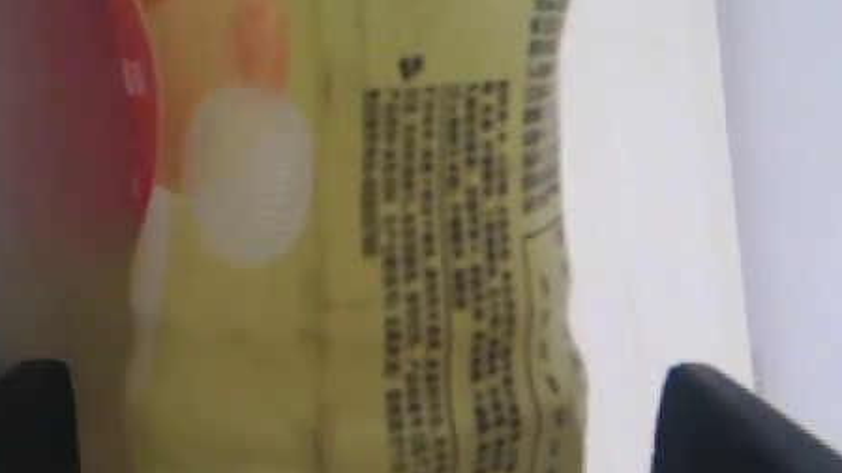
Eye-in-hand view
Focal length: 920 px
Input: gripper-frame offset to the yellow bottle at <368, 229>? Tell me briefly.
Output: You'd move 0.1 cm left, 3.3 cm up and 1.0 cm back.
